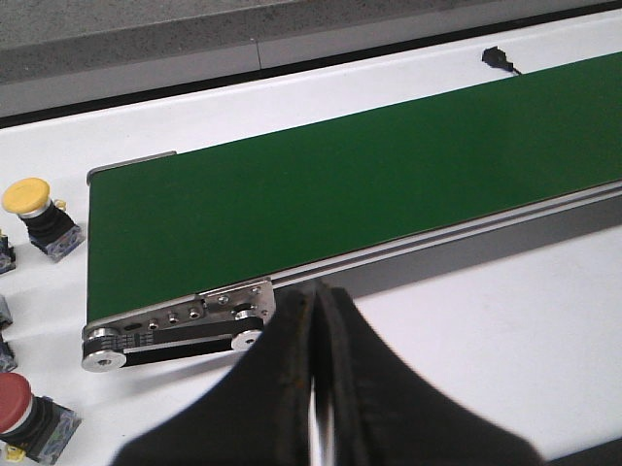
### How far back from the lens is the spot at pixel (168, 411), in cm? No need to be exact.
35 centimetres.

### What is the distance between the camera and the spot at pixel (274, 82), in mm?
608 millimetres.

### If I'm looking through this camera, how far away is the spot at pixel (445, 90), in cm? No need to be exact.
58 centimetres.

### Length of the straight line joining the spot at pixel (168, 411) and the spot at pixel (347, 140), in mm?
263 millimetres.

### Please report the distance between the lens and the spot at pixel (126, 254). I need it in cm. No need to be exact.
36 centimetres.

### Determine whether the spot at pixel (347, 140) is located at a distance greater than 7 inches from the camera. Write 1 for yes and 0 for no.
1

